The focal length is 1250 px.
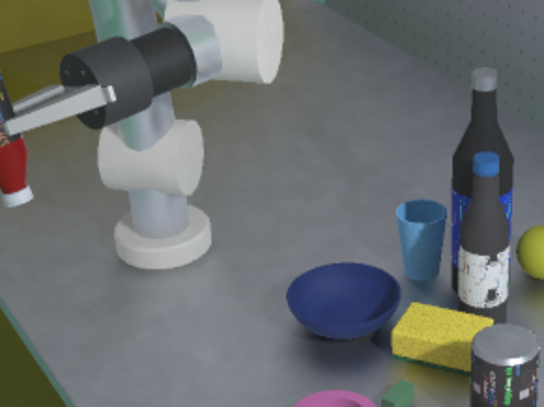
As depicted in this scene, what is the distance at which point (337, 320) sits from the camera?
157.1 cm

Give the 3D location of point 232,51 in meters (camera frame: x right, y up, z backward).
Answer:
(-0.043, 0.168, -1.396)

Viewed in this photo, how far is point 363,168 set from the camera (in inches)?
75.77

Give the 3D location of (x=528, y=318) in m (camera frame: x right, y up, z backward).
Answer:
(0.323, -0.145, -1.550)

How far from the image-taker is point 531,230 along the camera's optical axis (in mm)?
1610

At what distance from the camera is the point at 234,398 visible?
4.771 ft

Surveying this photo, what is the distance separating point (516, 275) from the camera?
1.637m

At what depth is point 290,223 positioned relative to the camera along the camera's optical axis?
1797 mm

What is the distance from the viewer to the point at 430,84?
2176mm

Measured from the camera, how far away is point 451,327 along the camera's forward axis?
4.842 ft

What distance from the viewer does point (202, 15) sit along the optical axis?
1.403 meters

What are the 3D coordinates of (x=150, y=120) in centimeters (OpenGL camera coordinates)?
(-15.5, 10.6, -162.2)
